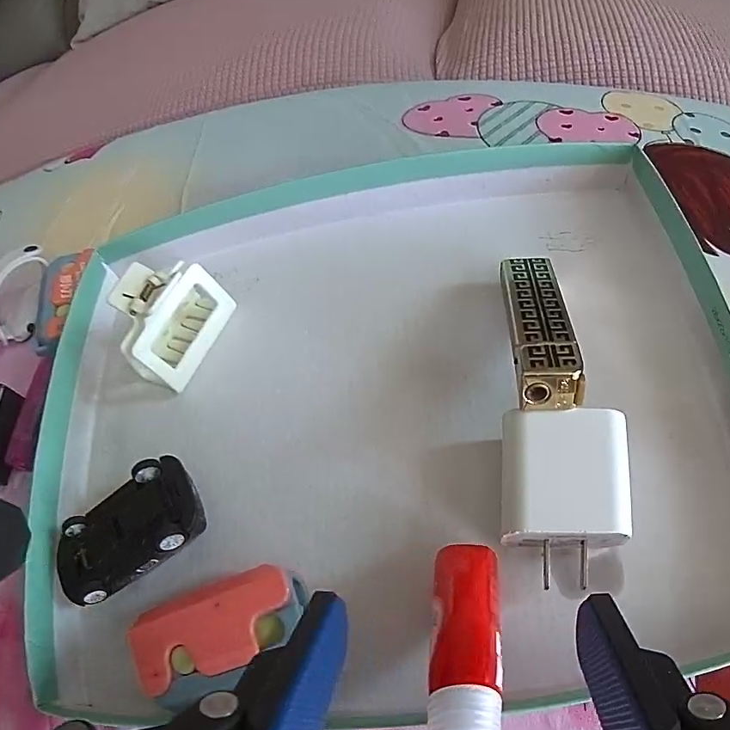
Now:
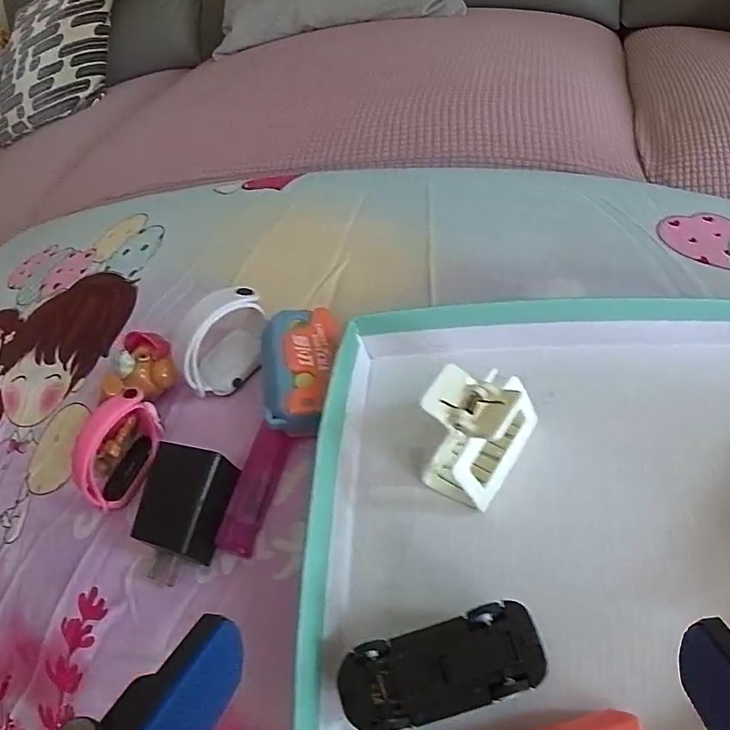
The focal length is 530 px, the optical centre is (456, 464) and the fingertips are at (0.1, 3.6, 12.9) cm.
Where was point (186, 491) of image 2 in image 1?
out of view
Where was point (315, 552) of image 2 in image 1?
[47, 449]
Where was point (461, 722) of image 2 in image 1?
[149, 589]
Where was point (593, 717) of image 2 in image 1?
[246, 573]
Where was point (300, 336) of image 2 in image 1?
[66, 275]
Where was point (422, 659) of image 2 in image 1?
[105, 523]
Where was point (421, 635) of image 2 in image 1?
[107, 504]
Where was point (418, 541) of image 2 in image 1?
[135, 429]
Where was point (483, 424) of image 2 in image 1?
[154, 307]
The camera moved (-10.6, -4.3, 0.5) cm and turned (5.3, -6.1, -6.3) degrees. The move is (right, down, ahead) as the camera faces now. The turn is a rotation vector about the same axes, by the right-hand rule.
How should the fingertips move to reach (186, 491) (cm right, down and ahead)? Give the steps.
In image 1: out of view, so can't triangulate
Depth: about 22.1 cm
Right of the camera: about -12.4 cm
Down from the camera: about 1.2 cm
From the fingertips = (right, down, depth) - fingertips = (-12.4, 1.2, 22.1) - (0.1, 3.6, 12.9) = (-12.5, -2.4, 9.2) cm
Between the fingers? no
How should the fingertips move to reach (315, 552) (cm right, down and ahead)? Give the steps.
In image 1: (47, 449)
Lens distortion: too large to triangulate
Depth: about 20.0 cm
Right of the camera: about -5.5 cm
Down from the camera: about 3.4 cm
From the fingertips = (right, down, depth) - fingertips = (-5.5, 3.4, 20.0) - (0.1, 3.6, 12.9) = (-5.6, -0.2, 7.1) cm
Between the fingers? no
